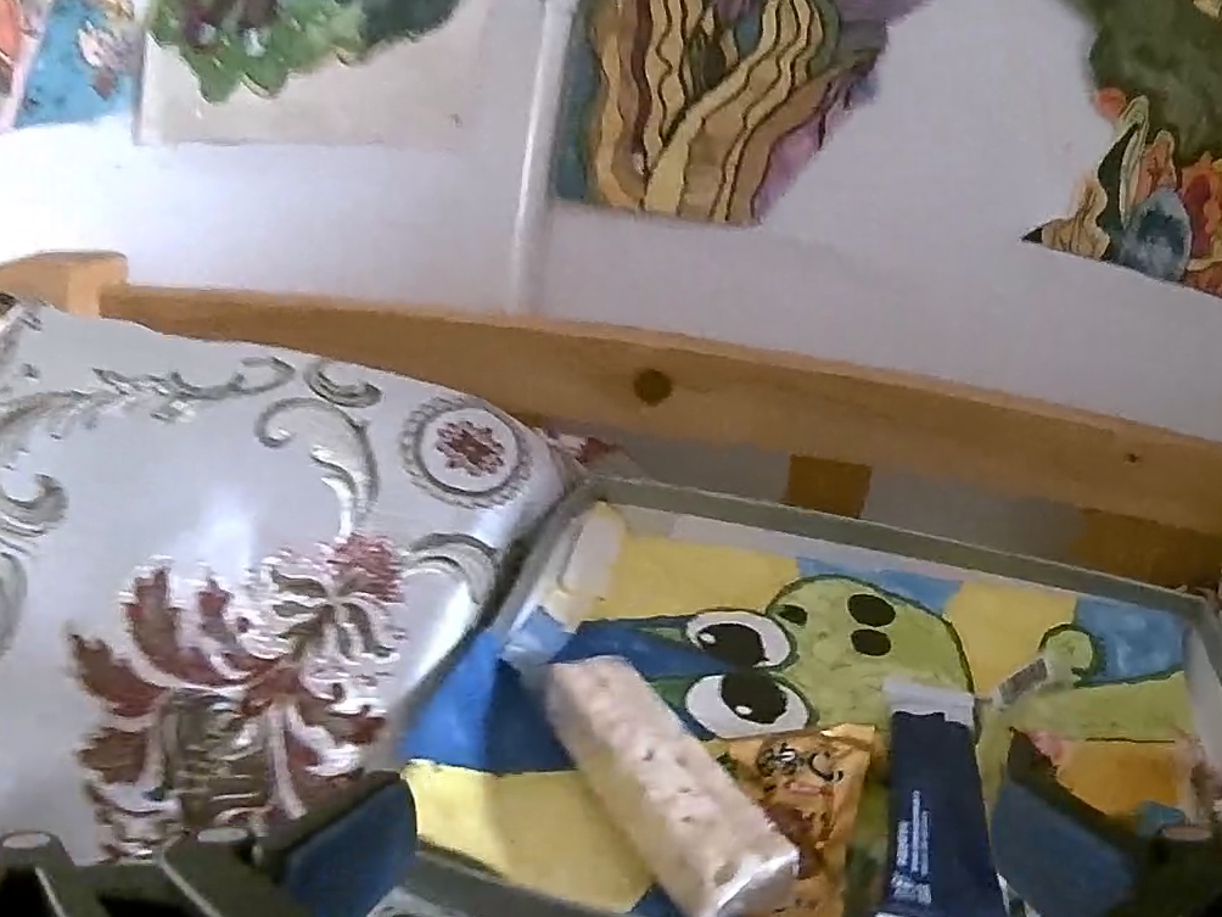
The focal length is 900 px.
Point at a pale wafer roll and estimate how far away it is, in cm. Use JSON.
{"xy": [700, 834], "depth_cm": 29.7}
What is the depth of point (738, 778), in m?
0.36
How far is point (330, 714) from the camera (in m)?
0.32
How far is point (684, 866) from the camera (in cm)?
29.2
